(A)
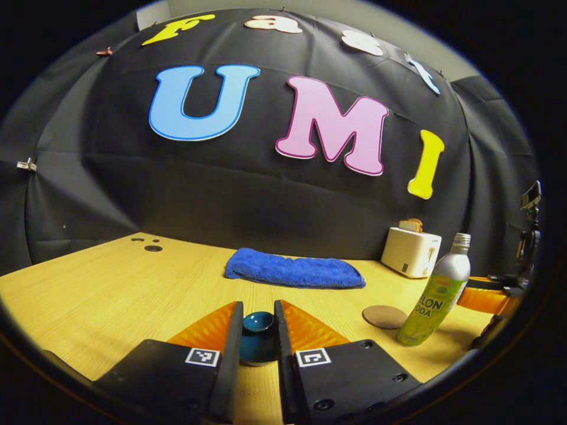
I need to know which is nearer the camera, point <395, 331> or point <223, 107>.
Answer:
point <395, 331>
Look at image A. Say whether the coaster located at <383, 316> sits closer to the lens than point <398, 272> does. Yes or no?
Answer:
yes
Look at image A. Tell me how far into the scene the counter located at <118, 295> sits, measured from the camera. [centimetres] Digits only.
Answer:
18.2
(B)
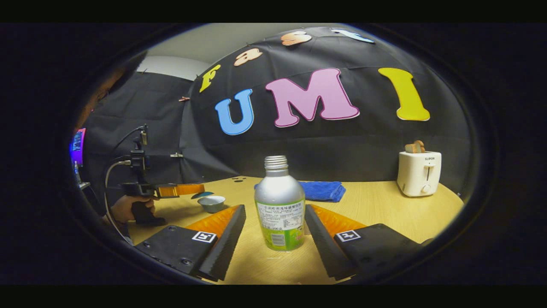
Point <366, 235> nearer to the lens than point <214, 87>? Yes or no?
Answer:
yes
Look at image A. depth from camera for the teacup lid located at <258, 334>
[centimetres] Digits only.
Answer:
9.8
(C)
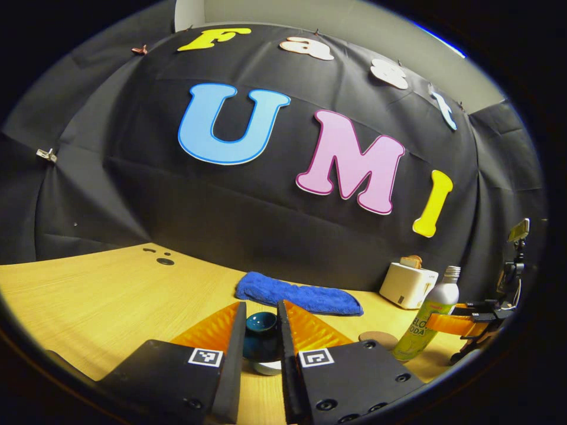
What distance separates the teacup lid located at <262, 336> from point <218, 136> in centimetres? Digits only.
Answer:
57.2
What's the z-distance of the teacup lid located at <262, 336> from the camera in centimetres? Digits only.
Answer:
9.6
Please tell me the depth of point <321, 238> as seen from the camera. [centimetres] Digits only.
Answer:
58.3
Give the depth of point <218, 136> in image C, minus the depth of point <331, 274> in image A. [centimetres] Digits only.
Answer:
9.6
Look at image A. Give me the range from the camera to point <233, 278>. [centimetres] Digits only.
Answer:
36.6
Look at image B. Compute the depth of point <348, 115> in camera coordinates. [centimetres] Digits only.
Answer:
40.9
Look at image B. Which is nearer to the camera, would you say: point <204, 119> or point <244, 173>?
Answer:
point <244, 173>
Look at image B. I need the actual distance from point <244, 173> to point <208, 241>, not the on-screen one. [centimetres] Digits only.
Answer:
69.5
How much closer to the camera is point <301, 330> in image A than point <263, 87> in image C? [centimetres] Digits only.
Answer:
42.0
